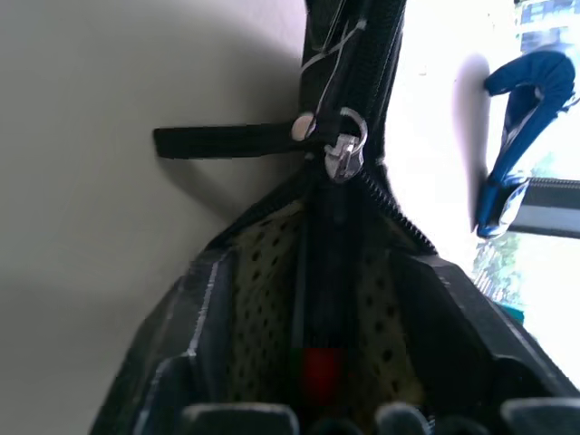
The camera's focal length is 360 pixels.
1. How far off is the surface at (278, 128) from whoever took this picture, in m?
0.099 m
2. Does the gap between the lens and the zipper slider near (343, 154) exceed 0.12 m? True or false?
false
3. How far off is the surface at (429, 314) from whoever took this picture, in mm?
70 mm
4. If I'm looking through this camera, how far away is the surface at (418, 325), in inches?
2.9 in
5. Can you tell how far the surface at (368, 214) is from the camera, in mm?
89 mm
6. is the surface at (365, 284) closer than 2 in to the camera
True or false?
false
